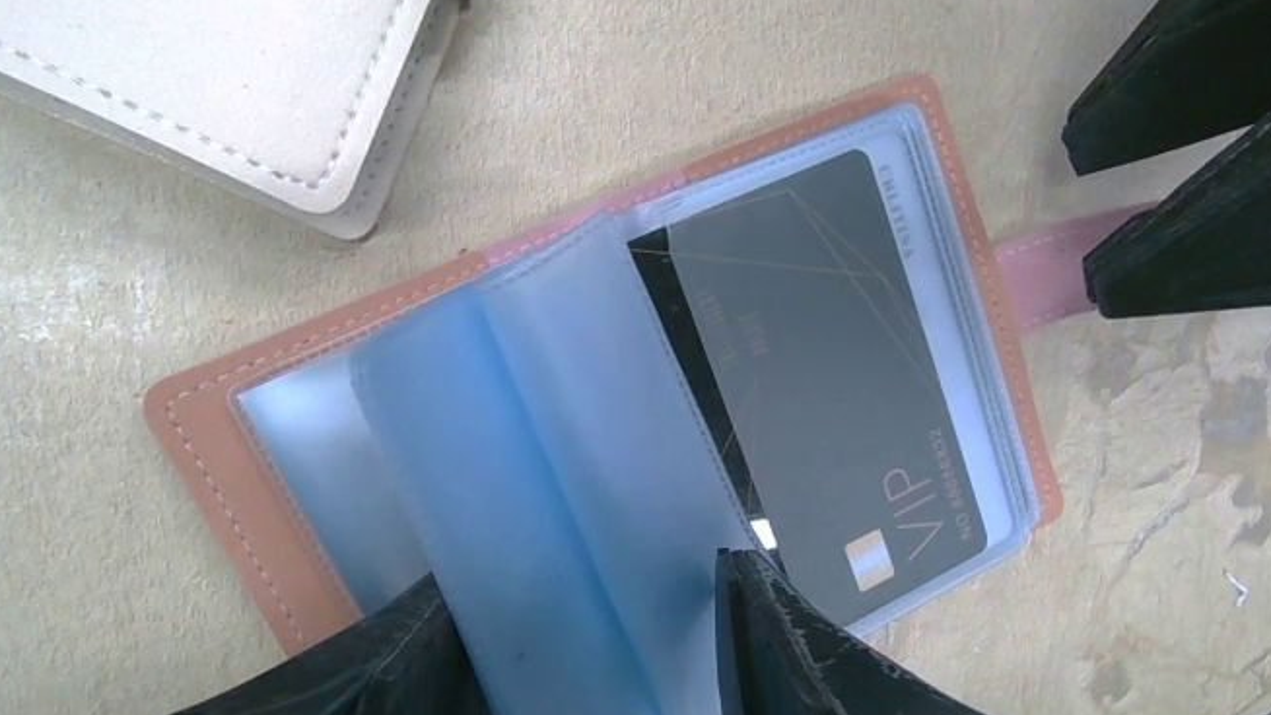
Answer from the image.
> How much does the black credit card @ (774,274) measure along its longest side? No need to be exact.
9 centimetres
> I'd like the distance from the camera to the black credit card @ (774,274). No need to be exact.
15 centimetres
